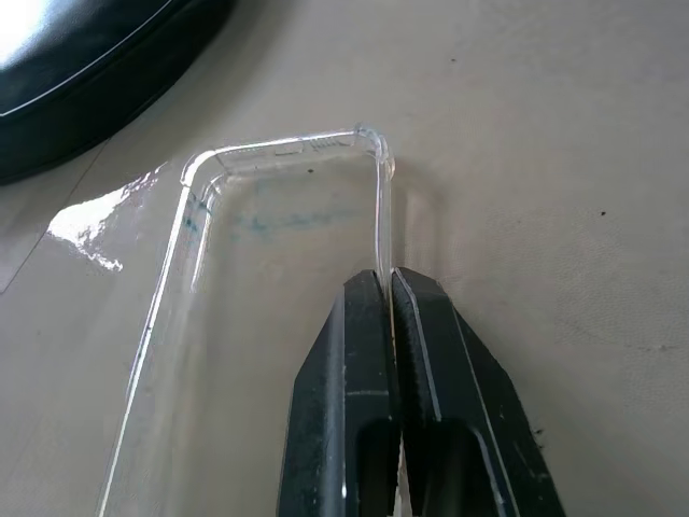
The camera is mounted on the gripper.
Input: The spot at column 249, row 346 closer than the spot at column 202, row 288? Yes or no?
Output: yes
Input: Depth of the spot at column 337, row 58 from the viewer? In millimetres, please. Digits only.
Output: 135
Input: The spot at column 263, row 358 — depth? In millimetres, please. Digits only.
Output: 97
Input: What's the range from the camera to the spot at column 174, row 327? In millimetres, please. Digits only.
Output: 120
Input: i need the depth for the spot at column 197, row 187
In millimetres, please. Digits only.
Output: 139
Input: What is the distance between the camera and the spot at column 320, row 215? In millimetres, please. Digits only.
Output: 125
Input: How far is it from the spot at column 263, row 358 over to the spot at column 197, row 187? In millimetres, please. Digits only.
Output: 68
